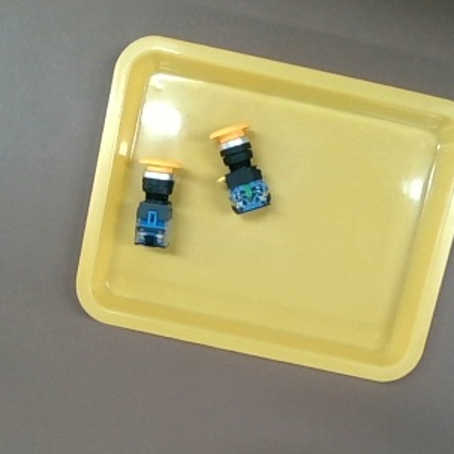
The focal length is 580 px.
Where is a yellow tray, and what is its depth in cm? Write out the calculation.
Location: (322, 279)
Edges: (96, 172), (449, 247)
Size in pixels = √((449 - 96)² + (247 - 172)²) = 361 px
Real size ≈ 33.3 cm
Distance = focal length · real size / size in pixels = 580 · 33.3 / 361 = 53.5 cm
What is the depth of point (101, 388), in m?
0.584
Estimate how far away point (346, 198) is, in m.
0.555
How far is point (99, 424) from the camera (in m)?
0.589
